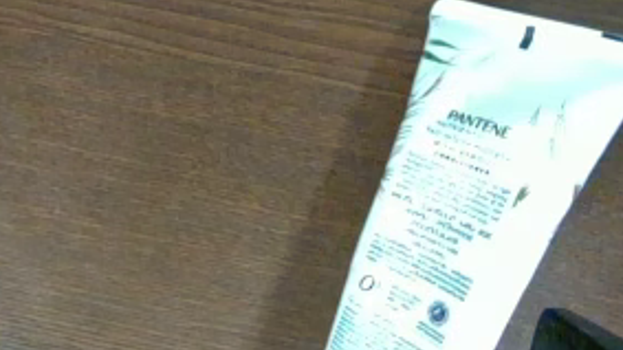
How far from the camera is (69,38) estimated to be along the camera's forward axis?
27.9 centimetres

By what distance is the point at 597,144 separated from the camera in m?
0.24

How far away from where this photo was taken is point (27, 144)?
0.28 m

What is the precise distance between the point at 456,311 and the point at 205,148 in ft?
0.36

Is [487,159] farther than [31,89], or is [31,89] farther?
[31,89]

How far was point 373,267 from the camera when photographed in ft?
0.86

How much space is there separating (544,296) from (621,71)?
99 mm

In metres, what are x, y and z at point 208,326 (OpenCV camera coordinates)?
(-0.043, 0.062, 0.296)

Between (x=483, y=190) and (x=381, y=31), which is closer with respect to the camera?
(x=483, y=190)

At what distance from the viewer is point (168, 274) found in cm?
29.3

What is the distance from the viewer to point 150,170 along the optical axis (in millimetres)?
287

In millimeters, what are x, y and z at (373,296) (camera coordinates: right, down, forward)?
(19, 41, 260)

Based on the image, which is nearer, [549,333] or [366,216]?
[549,333]

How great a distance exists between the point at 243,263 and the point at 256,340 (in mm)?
32

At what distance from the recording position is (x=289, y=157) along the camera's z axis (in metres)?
0.29

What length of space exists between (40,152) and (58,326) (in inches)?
2.92

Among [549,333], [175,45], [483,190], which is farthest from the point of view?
[175,45]

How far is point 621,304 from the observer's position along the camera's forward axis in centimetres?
29.7

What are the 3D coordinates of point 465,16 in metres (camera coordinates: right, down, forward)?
(0.054, -0.057, 0.265)

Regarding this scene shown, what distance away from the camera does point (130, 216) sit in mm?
290

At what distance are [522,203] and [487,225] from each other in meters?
0.01

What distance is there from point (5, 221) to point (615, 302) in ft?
0.79

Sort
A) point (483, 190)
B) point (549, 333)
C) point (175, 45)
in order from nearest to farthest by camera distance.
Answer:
point (549, 333) → point (483, 190) → point (175, 45)
